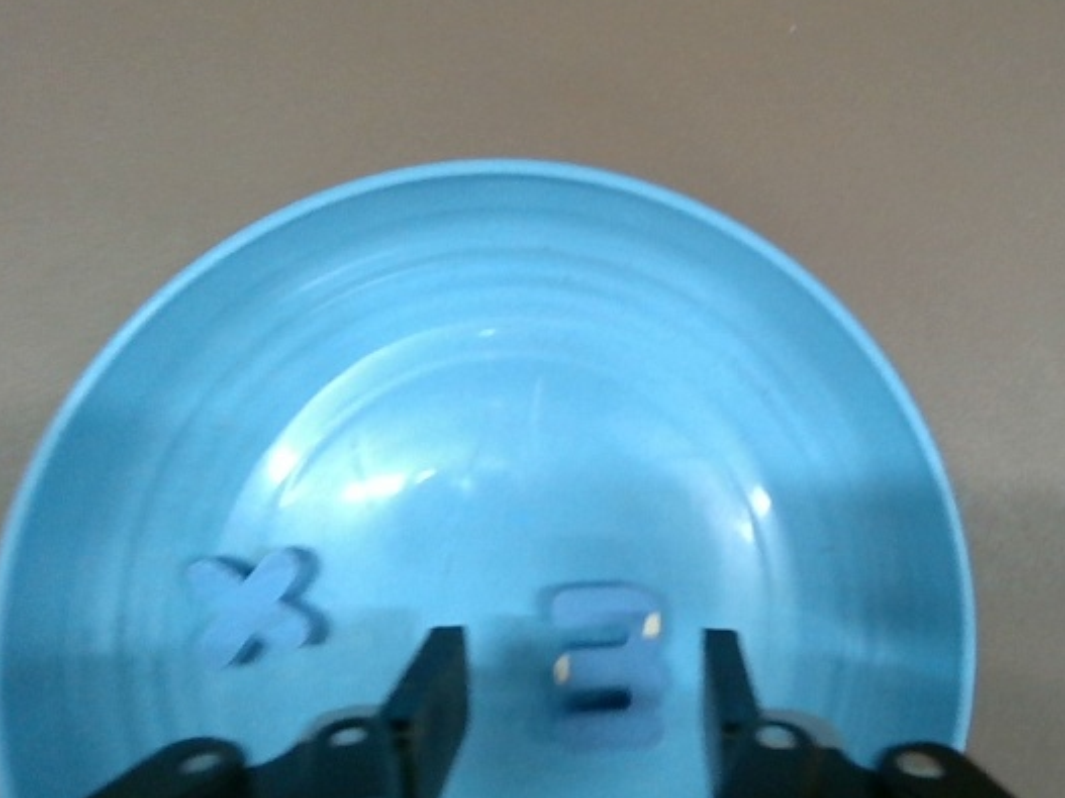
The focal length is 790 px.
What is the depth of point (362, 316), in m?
0.18
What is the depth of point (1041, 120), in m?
0.21
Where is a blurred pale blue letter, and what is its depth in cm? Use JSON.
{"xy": [607, 663], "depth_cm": 17.7}
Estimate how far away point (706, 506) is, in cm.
18.5
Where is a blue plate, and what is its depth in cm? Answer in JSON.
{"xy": [486, 314], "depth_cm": 18.3}
